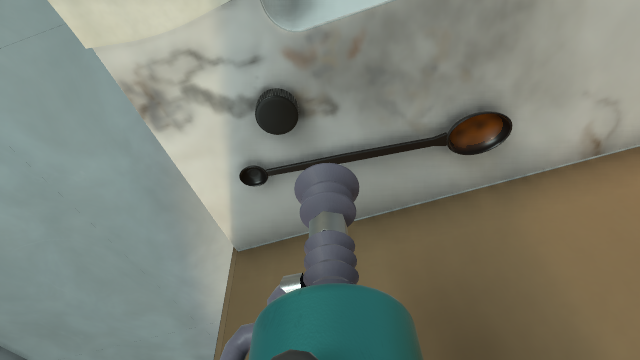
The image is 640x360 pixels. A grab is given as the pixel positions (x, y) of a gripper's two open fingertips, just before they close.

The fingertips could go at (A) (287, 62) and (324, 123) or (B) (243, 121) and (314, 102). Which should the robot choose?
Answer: B

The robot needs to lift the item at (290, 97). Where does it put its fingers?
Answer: [[241, 105], [313, 112]]

